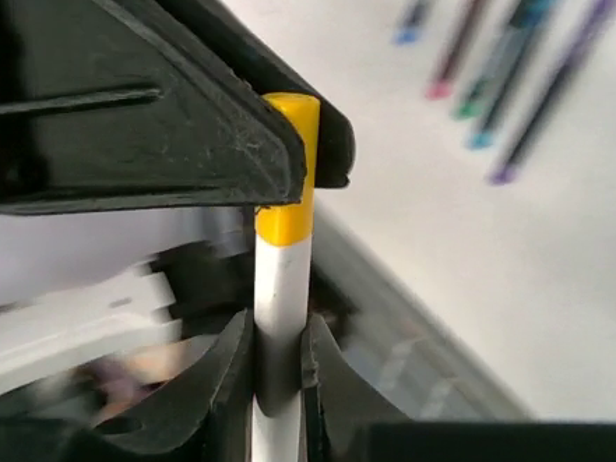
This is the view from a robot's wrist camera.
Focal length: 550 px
Give me the range from the camera to pixel (141,179). Use centimeters. Format: JSON
=> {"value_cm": 11.8}
Looking at this photo, what's the depth of the slim white pen at pixel (278,285)? Use centimeters. Format: JSON
=> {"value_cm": 12.2}
Along the viewing direction, how far away is pixel (414,179)? Use centimeters. Format: JSON
=> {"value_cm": 38.6}
Is pixel (513,112) further away from the camera than pixel (127,257)? Format: JSON
=> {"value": false}
What's the depth to pixel (421,210)? Use centimeters. Format: JSON
=> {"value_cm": 38.7}
